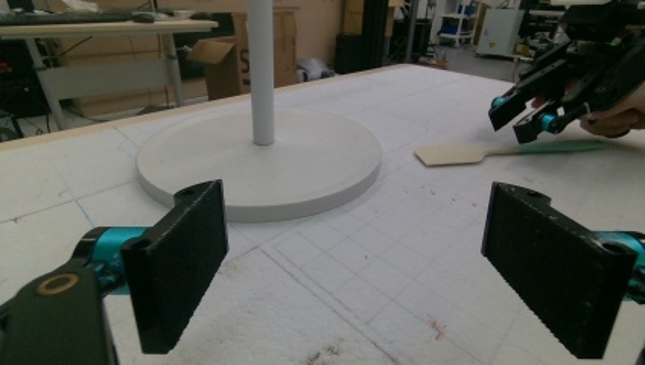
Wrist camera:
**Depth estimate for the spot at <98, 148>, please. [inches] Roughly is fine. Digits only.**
12

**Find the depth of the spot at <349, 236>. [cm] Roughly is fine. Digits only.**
21

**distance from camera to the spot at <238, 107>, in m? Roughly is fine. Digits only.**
0.44

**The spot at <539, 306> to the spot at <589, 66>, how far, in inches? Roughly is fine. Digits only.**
13

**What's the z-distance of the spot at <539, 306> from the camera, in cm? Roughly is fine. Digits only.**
8

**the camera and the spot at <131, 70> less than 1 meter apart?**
no

